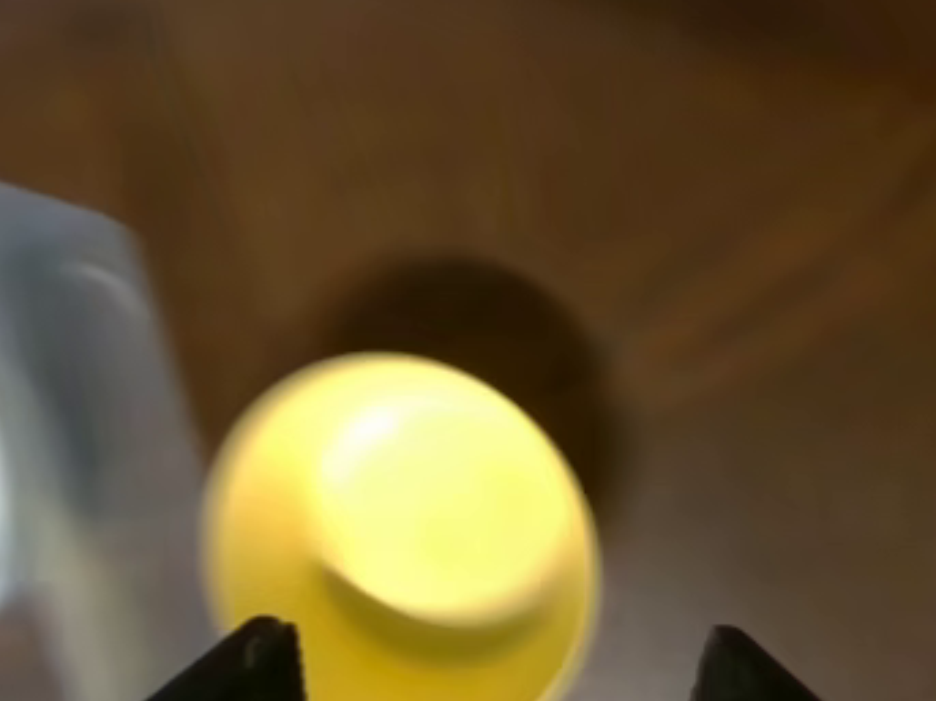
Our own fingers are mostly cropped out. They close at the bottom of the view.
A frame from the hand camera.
Query: Please say distance from gripper finger tip until the yellow bowl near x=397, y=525. (Unit: centimetres) Just the number.
Result: 20.7
